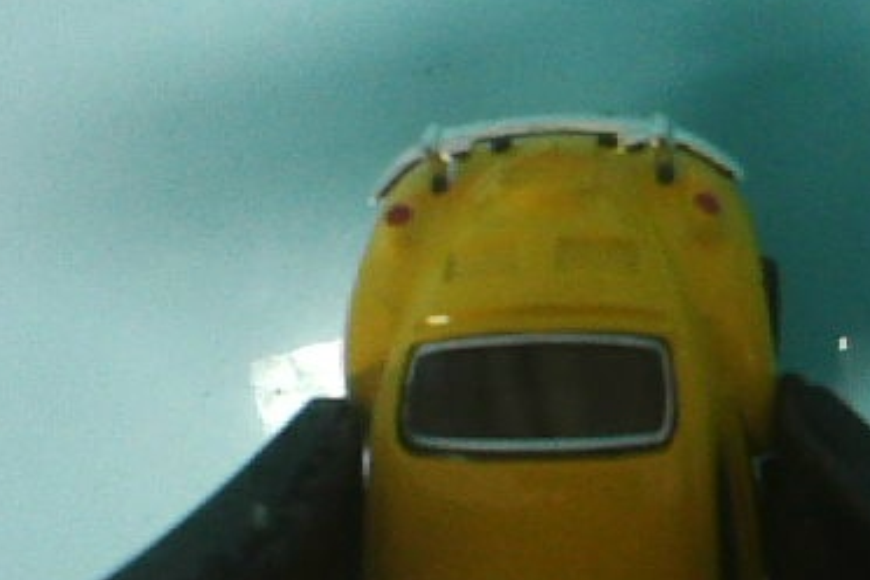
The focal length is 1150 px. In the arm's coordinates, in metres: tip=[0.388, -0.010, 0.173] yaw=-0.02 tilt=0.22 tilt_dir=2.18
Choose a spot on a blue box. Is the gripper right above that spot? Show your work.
Blue box: pixel (97, 40)
Where the gripper would land: (558, 531)
Offset right in the image ~ -0.073 m
Offset up in the image ~ 0.045 m
Image right, in the arm's axes = (cos(yaw), sin(yaw)) = (cos(-0.02), sin(-0.02)) = (1.000, -0.020)
Image up, in the arm's axes = (-sin(yaw), cos(yaw)) = (0.020, 1.000)
Move = offset right * image right + offset up * image up = -0.073 * (1.000, -0.020) + 0.045 * (0.020, 1.000) = (-0.072, 0.046) m
Target = tip + move = (0.388, -0.010) + (-0.072, 0.046) = (0.316, 0.036) m
Length of the move = sqrt((-0.072)**2 + 0.046**2) = 0.085 m
Lined up (within 0.02 m)? 0.085 >= 0.02, so no
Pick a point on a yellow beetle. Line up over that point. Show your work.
Yellow beetle: pixel (562, 487)
Where the gripper would land: (558, 531)
Offset right in the image ~ 0.002 m
Offset up in the image ~ 0.009 m
Image right, in the arm's axes = (cos(yaw), sin(yaw)) = (cos(-0.02), sin(-0.02)) = (1.000, -0.020)
Image up, in the arm's axes = (-sin(yaw), cos(yaw)) = (0.020, 1.000)
Move = offset right * image right + offset up * image up = 0.002 * (1.000, -0.020) + 0.009 * (0.020, 1.000) = (0.002, 0.009) m
Target = tip + move = (0.388, -0.010) + (0.002, 0.009) = (0.390, -0.001) m
Length of the move = sqrt(0.002**2 + 0.009**2) = 0.009 m
Already lined up (within 0.02 m)? 0.009 < 0.02, so yes
